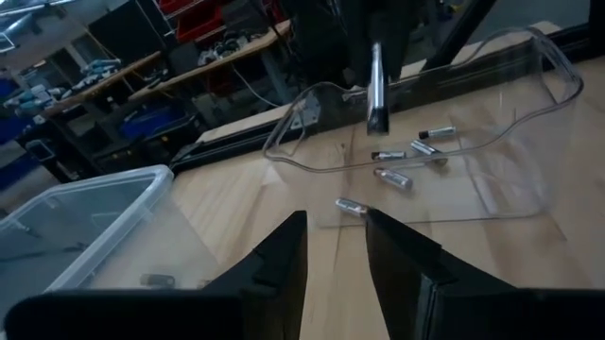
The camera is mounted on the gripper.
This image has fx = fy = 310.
Prompt: Splitting the image down the middle, would the right piece hold more or less of the small battery near 441,132 than the left piece?
Response: more

Prompt: Where should a robot be, left or right of the small battery near 441,132, to push it away from the side edge of the picture it's nearest?
Response: right

